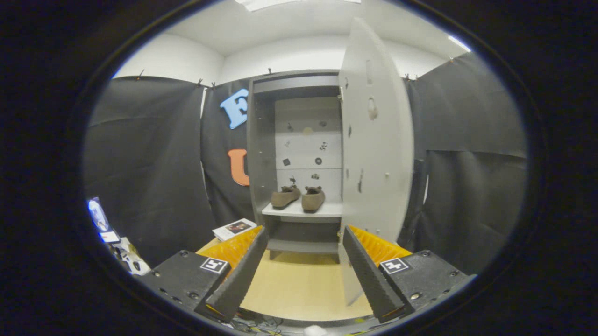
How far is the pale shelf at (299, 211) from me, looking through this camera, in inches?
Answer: It's about 23.6 inches away.
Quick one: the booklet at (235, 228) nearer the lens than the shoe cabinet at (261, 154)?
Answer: no
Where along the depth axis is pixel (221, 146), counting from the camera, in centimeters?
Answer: That's 106.0 centimeters.
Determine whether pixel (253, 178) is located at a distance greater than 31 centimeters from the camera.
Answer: yes
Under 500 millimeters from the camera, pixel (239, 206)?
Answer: no
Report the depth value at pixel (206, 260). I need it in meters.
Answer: Close to 0.064 meters.
